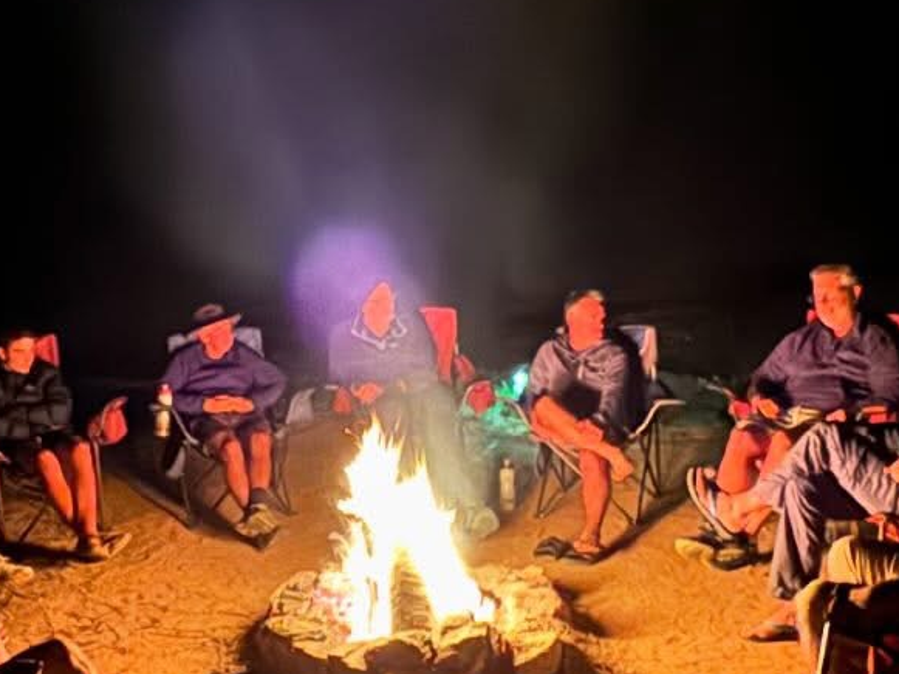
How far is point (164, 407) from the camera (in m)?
6.270
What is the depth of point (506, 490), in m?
6.613
